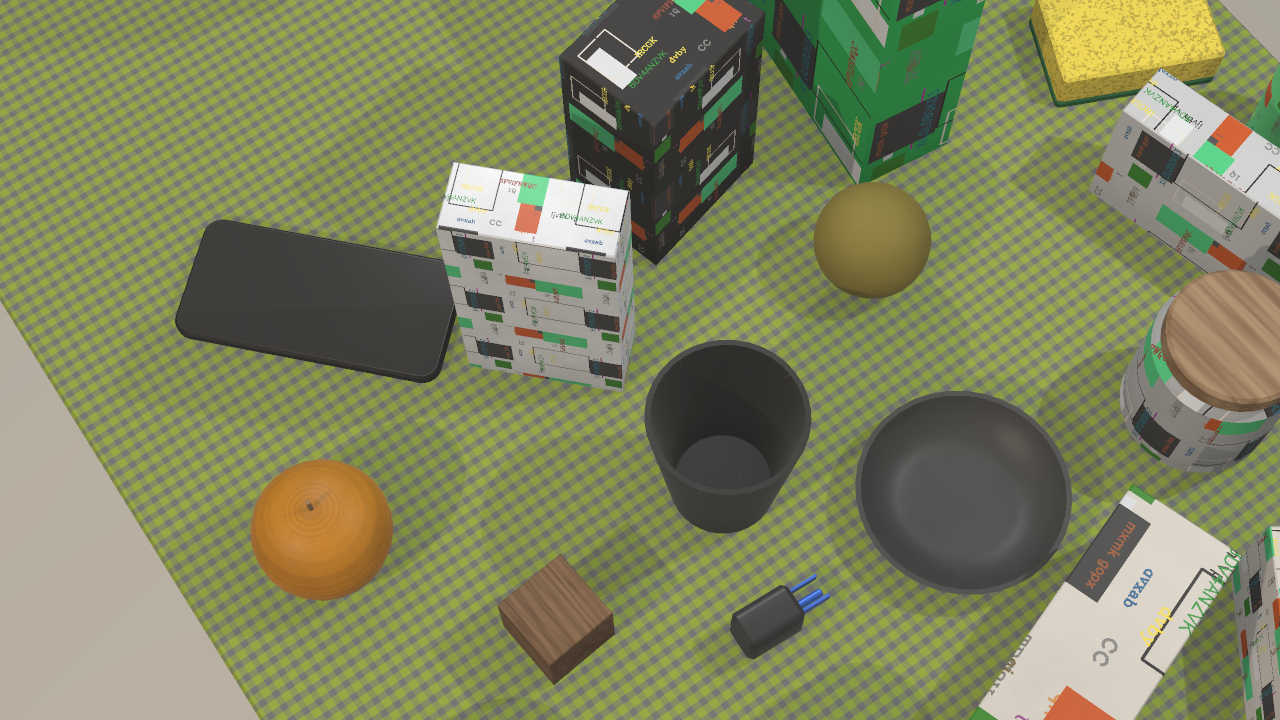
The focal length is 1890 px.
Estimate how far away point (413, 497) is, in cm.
105.8
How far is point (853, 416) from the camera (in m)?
1.07
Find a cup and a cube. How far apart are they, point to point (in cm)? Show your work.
Cup: at (726, 431), depth ≈ 106.2 cm
Cube: at (557, 619), depth ≈ 98.5 cm
Gap across the image ≈ 13.2 cm
Depth gap = 106.2 − 98.5 = 7.7 cm
Total distance = √(gap across the image² + depth gap²) = √(13.2² + 7.7²) = 15.3 cm
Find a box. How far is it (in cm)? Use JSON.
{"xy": [664, 108], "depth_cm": 96.9}
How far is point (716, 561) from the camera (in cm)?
104.1
